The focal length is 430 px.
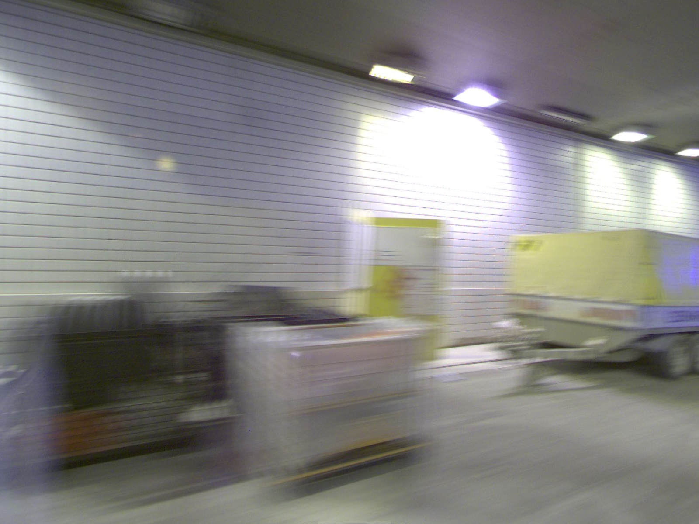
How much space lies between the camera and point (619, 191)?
10171mm

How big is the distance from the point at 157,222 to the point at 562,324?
5606mm

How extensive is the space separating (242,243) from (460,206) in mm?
4105

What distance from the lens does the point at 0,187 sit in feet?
15.9

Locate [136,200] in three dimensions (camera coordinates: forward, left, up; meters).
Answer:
(5.49, 2.67, 0.74)

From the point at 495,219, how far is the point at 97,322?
23.4ft

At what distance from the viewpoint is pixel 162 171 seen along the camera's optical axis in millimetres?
5625

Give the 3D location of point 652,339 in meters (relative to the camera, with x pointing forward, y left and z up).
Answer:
(5.58, -4.01, -0.99)

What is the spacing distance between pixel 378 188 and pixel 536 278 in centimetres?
282

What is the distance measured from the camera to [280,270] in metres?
6.37

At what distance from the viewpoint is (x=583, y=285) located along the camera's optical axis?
18.6ft

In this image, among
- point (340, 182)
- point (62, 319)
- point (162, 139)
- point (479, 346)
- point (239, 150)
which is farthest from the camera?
point (479, 346)

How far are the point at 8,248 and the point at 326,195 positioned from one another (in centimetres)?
399

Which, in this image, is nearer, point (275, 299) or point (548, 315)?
point (275, 299)

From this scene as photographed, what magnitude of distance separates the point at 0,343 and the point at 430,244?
5.59 m

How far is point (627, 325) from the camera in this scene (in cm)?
519

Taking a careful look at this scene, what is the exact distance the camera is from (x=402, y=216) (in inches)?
269

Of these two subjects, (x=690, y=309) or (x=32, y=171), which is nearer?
(x=32, y=171)

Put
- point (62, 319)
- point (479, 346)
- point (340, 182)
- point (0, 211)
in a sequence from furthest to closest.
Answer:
point (479, 346), point (340, 182), point (0, 211), point (62, 319)

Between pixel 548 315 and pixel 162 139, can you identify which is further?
pixel 548 315

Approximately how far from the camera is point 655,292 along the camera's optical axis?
17.0 ft

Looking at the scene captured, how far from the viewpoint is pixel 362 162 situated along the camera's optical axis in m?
6.98

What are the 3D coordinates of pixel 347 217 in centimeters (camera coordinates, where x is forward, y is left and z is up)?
(686, 3, 68)
